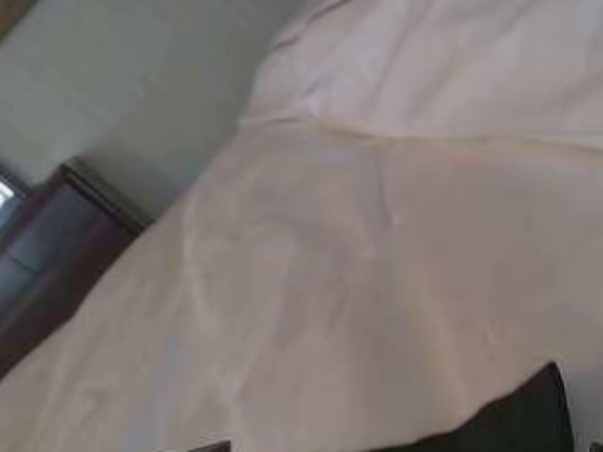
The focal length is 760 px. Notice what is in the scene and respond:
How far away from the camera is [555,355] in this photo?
260 mm

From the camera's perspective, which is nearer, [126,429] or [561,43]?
[561,43]

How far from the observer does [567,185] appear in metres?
0.34

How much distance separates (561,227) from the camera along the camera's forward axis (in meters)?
0.32

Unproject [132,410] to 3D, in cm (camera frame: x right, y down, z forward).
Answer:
(-13.9, 15.4, 63.7)

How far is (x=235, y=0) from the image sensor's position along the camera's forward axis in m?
3.42

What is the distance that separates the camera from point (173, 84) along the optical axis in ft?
11.21

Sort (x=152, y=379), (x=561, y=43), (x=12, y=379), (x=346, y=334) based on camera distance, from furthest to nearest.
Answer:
(x=12, y=379), (x=152, y=379), (x=346, y=334), (x=561, y=43)

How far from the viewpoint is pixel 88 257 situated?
2.99 metres

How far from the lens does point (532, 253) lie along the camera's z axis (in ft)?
1.04

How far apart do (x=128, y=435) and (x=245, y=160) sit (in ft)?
1.66

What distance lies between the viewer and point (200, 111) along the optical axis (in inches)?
135.98

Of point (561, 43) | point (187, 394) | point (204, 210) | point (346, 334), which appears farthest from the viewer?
point (204, 210)

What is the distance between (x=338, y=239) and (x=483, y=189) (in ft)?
0.54

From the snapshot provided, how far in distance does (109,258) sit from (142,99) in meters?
0.78

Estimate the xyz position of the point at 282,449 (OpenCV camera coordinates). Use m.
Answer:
(-0.010, 0.111, 0.372)

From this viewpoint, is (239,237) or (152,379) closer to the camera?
(152,379)

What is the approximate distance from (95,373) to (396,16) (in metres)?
0.53

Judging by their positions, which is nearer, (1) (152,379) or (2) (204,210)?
(1) (152,379)

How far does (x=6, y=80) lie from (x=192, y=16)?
808mm

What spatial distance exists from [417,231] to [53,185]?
2697 mm

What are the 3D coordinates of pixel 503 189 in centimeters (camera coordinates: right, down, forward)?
(10.3, -1.9, 38.5)

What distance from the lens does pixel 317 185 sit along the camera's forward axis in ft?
2.30
